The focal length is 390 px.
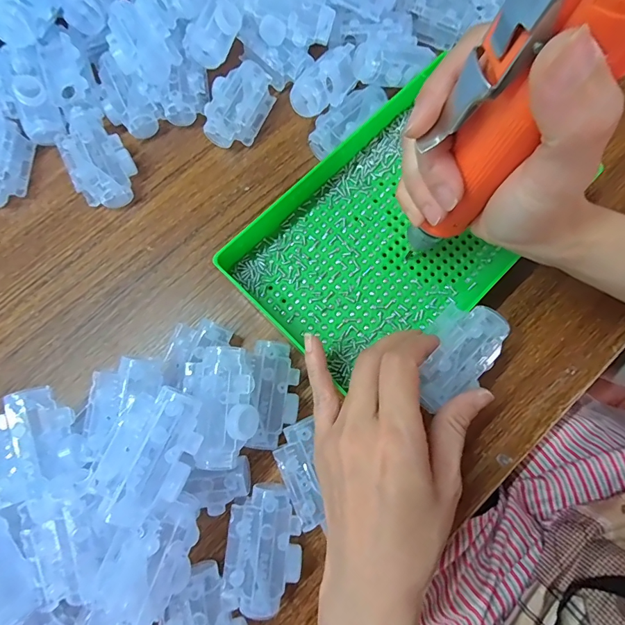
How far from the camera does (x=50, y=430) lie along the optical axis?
0.229m

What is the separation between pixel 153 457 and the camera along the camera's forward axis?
7.91 inches

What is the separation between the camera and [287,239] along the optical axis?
0.295 metres

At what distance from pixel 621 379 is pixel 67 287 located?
60.0 centimetres

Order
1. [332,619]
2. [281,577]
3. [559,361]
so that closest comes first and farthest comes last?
[332,619] → [281,577] → [559,361]

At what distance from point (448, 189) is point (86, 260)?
0.889ft

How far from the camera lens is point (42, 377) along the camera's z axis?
284 millimetres

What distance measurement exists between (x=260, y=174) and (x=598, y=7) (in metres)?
0.247

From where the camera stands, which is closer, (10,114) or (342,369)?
(342,369)

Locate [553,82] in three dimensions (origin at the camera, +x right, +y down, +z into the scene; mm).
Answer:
(74, -71, 121)

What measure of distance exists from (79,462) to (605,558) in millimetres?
385

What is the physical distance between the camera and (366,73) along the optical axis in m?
0.303

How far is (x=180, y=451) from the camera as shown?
21.2 cm

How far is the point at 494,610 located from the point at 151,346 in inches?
13.66

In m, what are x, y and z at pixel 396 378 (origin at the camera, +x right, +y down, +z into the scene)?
(0.043, 0.034, 0.201)

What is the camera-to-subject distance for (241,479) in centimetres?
24.6

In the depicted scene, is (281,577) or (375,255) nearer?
(281,577)

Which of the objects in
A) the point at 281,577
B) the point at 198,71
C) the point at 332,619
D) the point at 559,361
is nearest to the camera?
the point at 332,619

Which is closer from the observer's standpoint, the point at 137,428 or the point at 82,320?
the point at 137,428

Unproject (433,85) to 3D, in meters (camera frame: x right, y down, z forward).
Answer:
(0.049, -0.093, 0.160)

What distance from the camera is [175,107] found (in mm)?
313

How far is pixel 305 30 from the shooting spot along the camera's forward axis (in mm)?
308

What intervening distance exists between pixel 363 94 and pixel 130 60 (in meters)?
0.177
